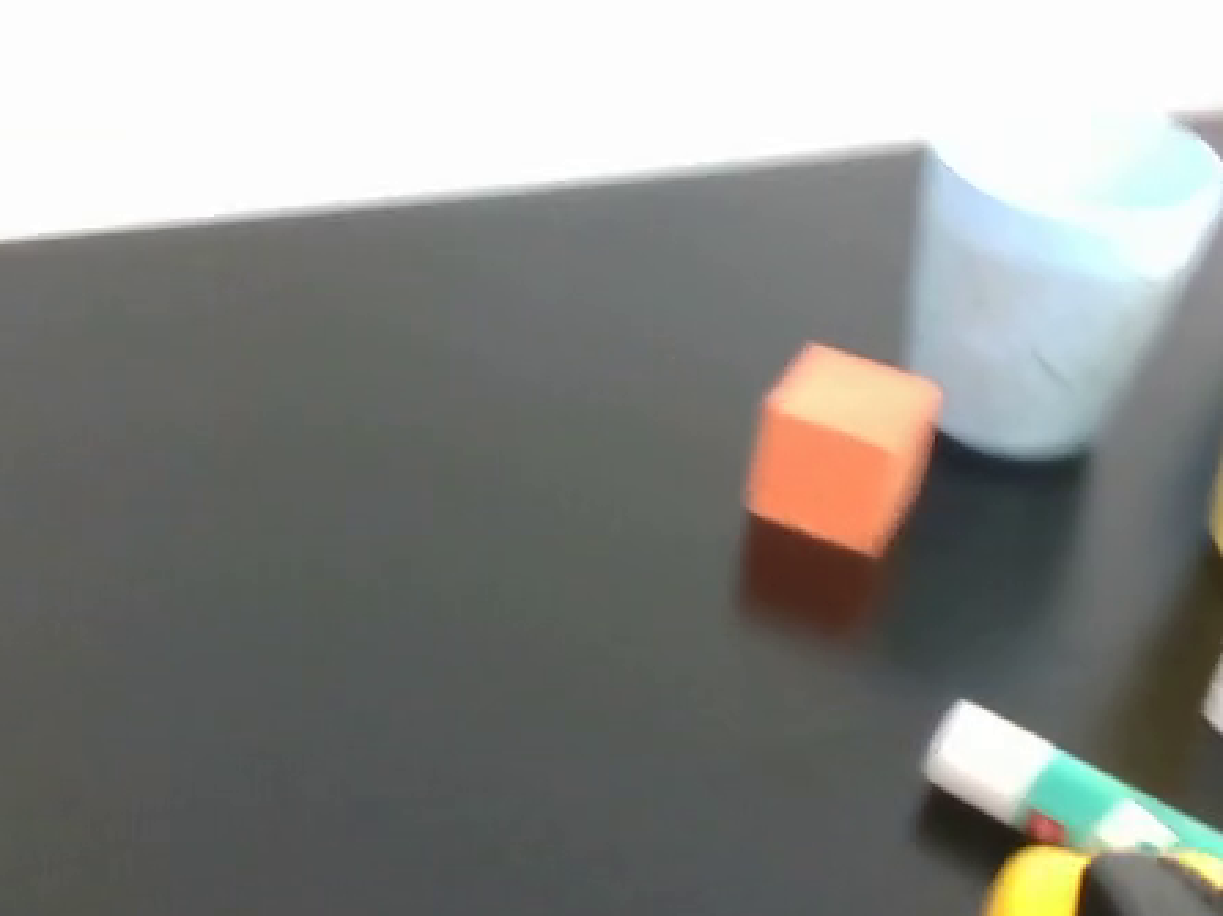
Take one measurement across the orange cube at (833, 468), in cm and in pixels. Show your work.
Physical size ≈ 5.0 cm
Edges: (810, 537), (869, 361)
Size in pixels = √((869 − 810)² + (537 − 361)²) = 186 px
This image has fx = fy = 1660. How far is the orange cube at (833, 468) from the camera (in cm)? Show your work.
Depth = focal length × physical size / size in pixels = 1660 × 5.0 / 186 = 44.6 cm
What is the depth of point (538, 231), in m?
0.595
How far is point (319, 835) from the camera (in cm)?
35.9
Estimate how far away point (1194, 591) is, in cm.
43.9
